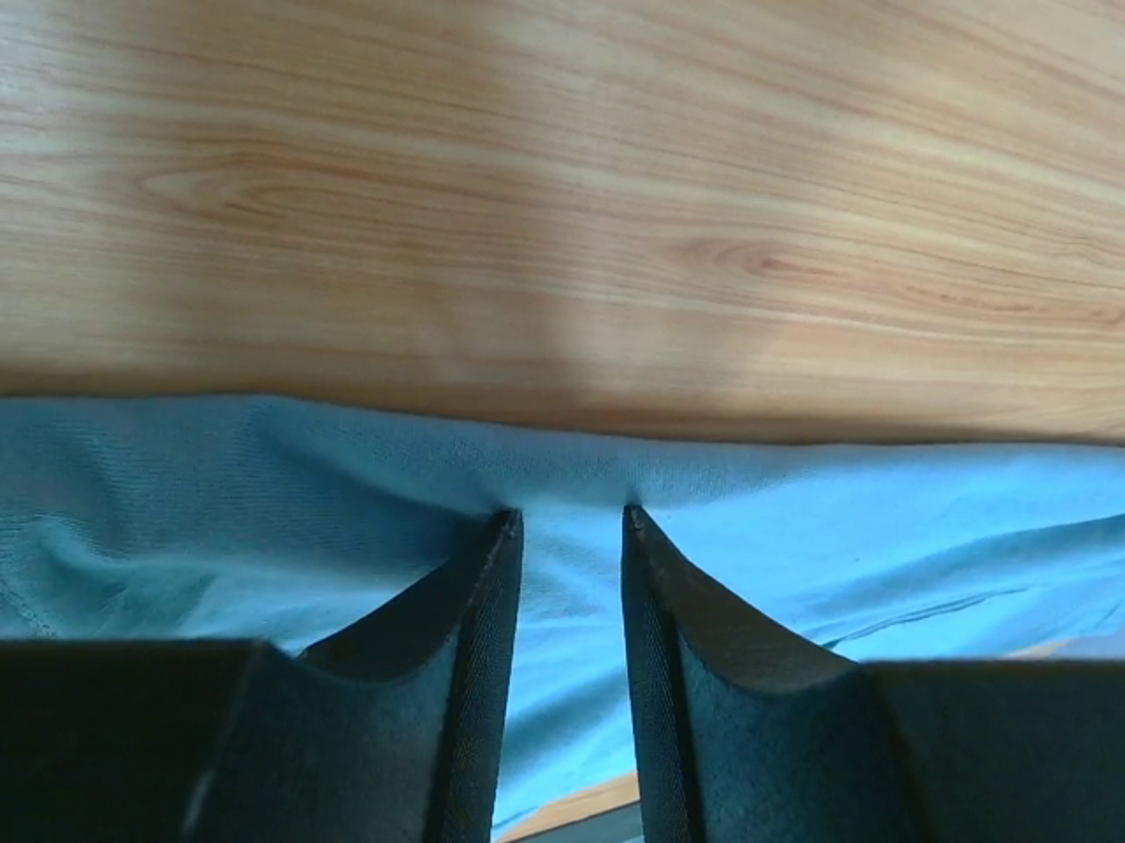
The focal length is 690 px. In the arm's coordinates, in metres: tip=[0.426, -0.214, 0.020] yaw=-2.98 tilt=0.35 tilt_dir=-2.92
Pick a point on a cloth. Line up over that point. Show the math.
Cloth: at (271, 518)
Spot straight below the gripper: (567, 516)
Error right in the picture: about -0.054 m
Error up in the picture: about 0.029 m
Picture right, in the arm's axes = (cos(yaw), sin(yaw)) = (cos(-2.98), sin(-2.98)) = (-0.987, -0.161)
Picture up, in the arm's axes = (-sin(yaw), cos(yaw)) = (0.161, -0.987)
Move = error right * picture right + error up * picture up = -0.054 * (-0.987, -0.161) + 0.029 * (0.161, -0.987) = (0.058, -0.020) m
Target = tip + move = (0.426, -0.214) + (0.058, -0.020) = (0.484, -0.234) m
Length of the move = sqrt(0.058^2 + (-0.020)^2) = 0.061 m
Lined up to begin with (within 0.02 m)? 0.061 >= 0.02, so no
